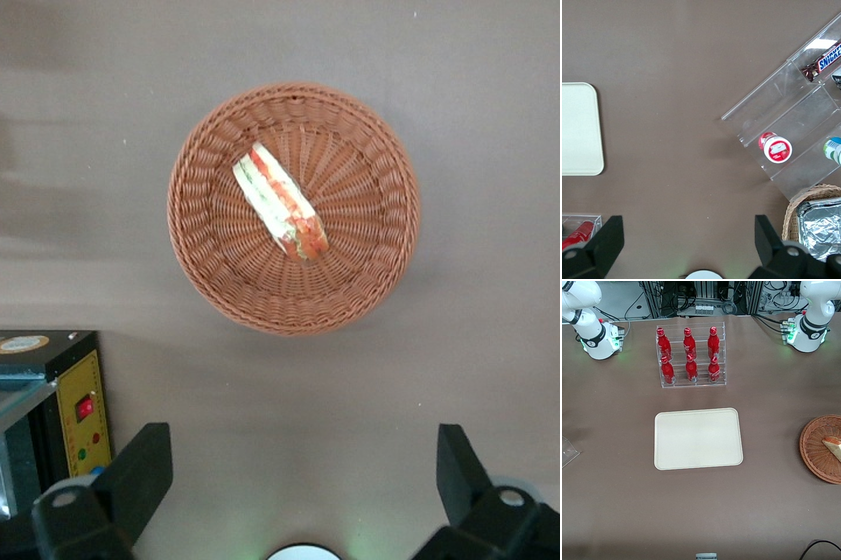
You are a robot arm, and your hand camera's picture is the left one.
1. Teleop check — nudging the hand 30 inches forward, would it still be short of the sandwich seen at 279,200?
No.
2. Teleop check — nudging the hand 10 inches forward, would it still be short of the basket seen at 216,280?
Yes.
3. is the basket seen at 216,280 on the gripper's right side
No.
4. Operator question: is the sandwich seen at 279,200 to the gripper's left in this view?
Yes.
